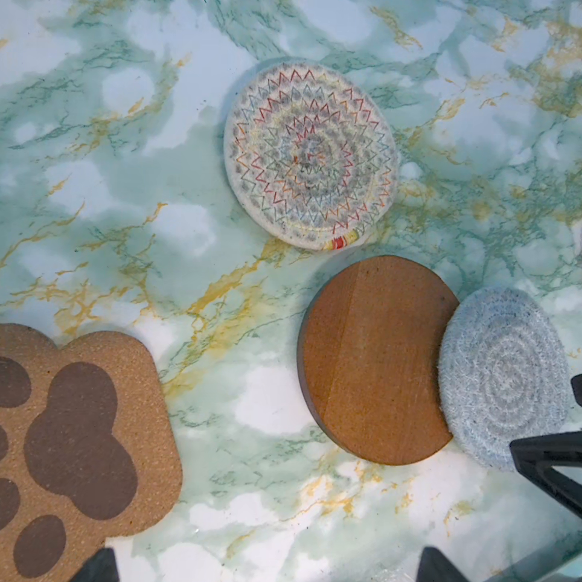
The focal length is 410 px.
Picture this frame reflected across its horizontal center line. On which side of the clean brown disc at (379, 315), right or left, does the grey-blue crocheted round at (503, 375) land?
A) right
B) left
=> A
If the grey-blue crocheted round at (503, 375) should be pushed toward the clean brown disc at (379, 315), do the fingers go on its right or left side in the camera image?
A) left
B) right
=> B
